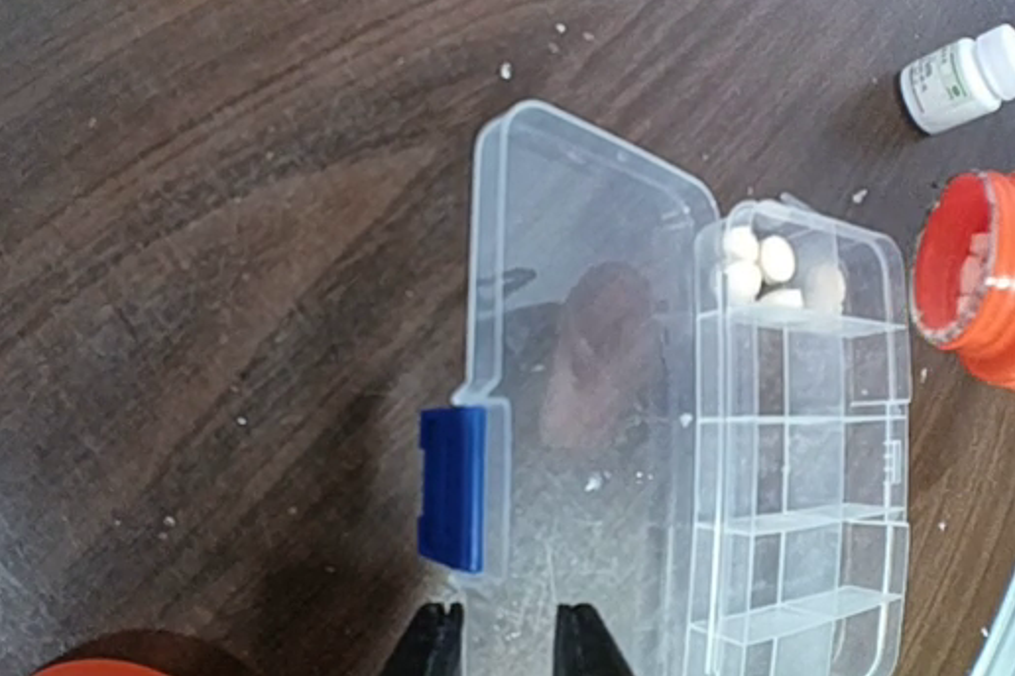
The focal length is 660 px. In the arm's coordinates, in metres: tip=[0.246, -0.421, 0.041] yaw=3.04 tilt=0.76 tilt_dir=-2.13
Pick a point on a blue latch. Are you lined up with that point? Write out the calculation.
Blue latch: pixel (451, 433)
Going straight down, the gripper lands at: (448, 597)
Gap right in the image ≈ -0.010 m
Gap up in the image ≈ 0.032 m
Image right, in the arm's axes = (cos(yaw), sin(yaw)) = (cos(3.04), sin(3.04)) = (-0.995, 0.101)
Image up, in the arm's axes = (-sin(yaw), cos(yaw)) = (-0.101, -0.995)
Move = gap right × image right + gap up × image up = -0.010 × (-0.995, 0.101) + 0.032 × (-0.101, -0.995) = (0.007, -0.033) m
Goal = tip + move = (0.246, -0.421) + (0.007, -0.033) = (0.253, -0.454) m
Length of the move = √(0.007² + (-0.033)²) = 0.034 m
Lined up (within 0.02 m)? 0.034 ≥ 0.02, so no
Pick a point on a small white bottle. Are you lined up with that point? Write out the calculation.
Small white bottle: pixel (962, 83)
Going straight down, the gripper lands at: (448, 597)
Gap right in the image ≈ 0.175 m
Gap up in the image ≈ 0.148 m
Image right, in the arm's axes = (cos(yaw), sin(yaw)) = (cos(3.04), sin(3.04)) = (-0.995, 0.101)
Image up, in the arm's axes = (-sin(yaw), cos(yaw)) = (-0.101, -0.995)
Move = gap right × image right + gap up × image up = 0.175 × (-0.995, 0.101) + 0.148 × (-0.101, -0.995) = (-0.189, -0.130) m
Goal = tip + move = (0.246, -0.421) + (-0.189, -0.130) = (0.057, -0.551) m
Length of the move = √((-0.189)² + (-0.130)²) = 0.229 m
Lined up (within 0.02 m)? 0.229 ≥ 0.02, so no
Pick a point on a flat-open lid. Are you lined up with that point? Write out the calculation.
Flat-open lid: pixel (587, 223)
Going straight down, the gripper lands at: (448, 597)
Gap right in the image ≈ 0.025 m
Gap up in the image ≈ 0.077 m
Image right, in the arm's axes = (cos(yaw), sin(yaw)) = (cos(3.04), sin(3.04)) = (-0.995, 0.101)
Image up, in the arm's axes = (-sin(yaw), cos(yaw)) = (-0.101, -0.995)
Move = gap right × image right + gap up × image up = 0.025 × (-0.995, 0.101) + 0.077 × (-0.101, -0.995) = (-0.033, -0.074) m
Goal = tip + move = (0.246, -0.421) + (-0.033, -0.074) = (0.213, -0.495) m
Length of the move = √((-0.033)² + (-0.074)²) = 0.081 m
Lined up (within 0.02 m)? 0.081 ≥ 0.02, so no
